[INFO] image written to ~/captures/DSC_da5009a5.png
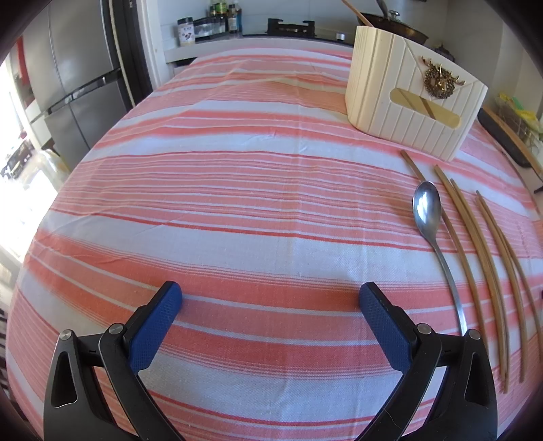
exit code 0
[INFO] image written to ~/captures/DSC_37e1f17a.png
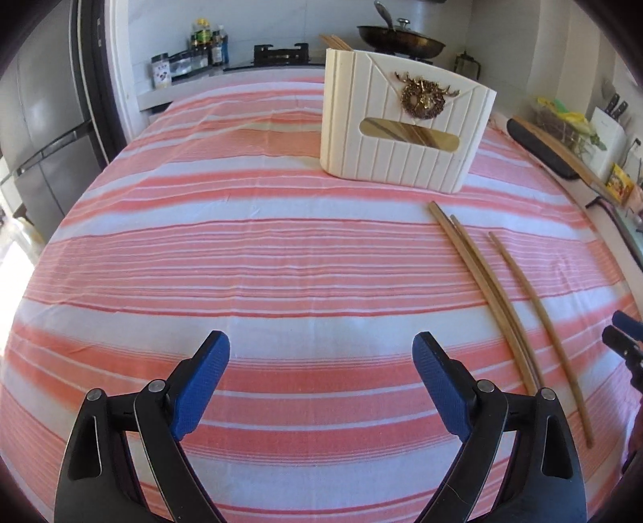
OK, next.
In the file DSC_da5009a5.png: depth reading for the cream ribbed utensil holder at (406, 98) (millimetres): 152
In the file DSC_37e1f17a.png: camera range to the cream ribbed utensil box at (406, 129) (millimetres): 183
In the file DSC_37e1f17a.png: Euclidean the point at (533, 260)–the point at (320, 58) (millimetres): 917
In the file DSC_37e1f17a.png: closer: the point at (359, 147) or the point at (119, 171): point at (359, 147)
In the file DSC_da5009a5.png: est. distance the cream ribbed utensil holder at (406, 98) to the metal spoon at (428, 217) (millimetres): 130
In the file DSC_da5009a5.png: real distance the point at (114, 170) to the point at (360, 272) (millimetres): 240
